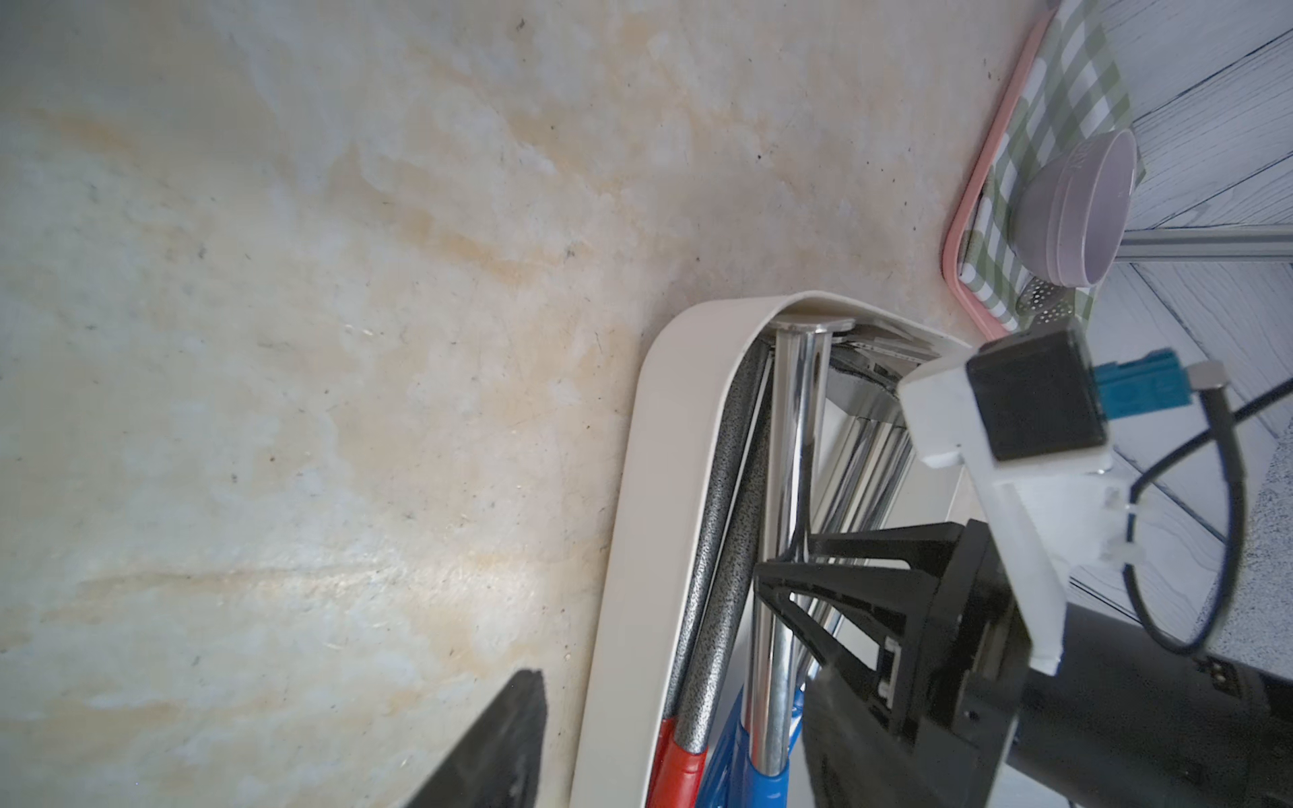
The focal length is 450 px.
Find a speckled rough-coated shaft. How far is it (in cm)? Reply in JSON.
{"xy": [734, 574], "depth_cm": 21.5}
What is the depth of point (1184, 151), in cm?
50.6
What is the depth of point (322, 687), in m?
0.197
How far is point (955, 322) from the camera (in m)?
0.433
